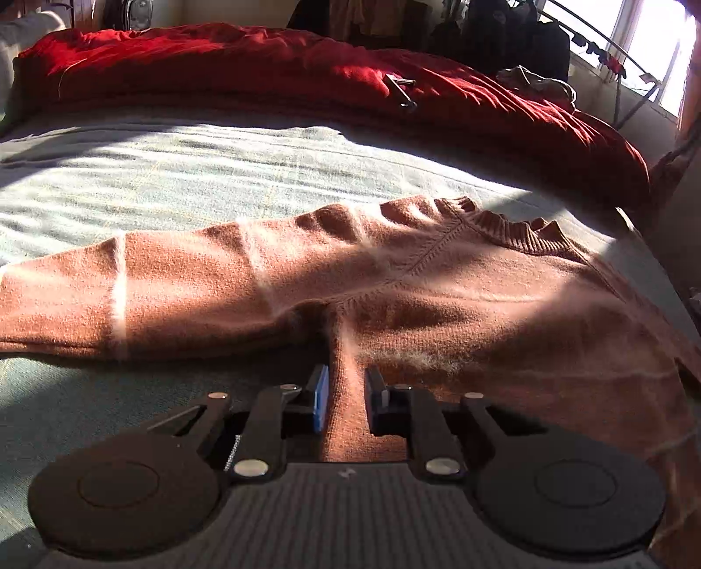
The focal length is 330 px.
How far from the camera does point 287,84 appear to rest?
1.610 ft

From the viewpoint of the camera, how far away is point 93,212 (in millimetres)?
252

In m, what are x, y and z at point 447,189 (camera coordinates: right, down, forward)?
(0.134, -0.141, 0.406)

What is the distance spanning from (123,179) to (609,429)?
1.799 ft

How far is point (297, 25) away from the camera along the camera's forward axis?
3.709 ft

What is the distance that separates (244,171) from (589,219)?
24.69 inches

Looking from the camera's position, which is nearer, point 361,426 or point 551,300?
point 361,426

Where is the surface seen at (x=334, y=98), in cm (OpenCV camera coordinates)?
(-2.1, -35.0, 50.5)

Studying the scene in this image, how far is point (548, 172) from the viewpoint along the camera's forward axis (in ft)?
1.934

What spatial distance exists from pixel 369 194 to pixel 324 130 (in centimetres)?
19.4

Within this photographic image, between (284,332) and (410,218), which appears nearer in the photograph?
(284,332)

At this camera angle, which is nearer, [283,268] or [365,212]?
[283,268]

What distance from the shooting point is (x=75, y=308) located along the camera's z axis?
0.173m

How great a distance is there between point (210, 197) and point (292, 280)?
0.146 m

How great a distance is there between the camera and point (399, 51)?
2.332 ft

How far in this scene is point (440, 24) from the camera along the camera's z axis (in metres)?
1.218

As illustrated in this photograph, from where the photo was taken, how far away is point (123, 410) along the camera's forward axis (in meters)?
0.149

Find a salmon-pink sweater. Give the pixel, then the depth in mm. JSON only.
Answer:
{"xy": [438, 280], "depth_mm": 266}
